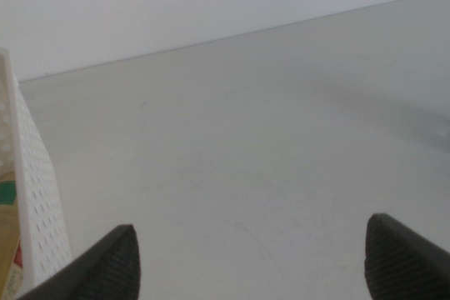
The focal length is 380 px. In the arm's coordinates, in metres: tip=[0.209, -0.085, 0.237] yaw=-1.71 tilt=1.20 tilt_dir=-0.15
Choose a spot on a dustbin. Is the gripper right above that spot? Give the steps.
Dustbin: pixel (27, 183)
Where the gripper would land: below the image
Offset right in the image: about -0.139 m
Offset up in the image: about 0.096 m
Image right, in the arm's axes = (cos(yaw), sin(yaw)) = (cos(-1.71), sin(-1.71)) = (-0.139, -0.990)
Image up, in the arm's axes = (-sin(yaw), cos(yaw)) = (0.990, -0.139)
Move = offset right * image right + offset up * image up = -0.139 * (-0.139, -0.990) + 0.096 * (0.990, -0.139) = (0.114, 0.124) m
Goal = tip + move = (0.209, -0.085) + (0.114, 0.124) = (0.323, 0.039) m
Distance to move = sqrt(0.114^2 + 0.124^2) = 0.168 m
Lined up (within 0.02 m)? 0.168 >= 0.02, so no
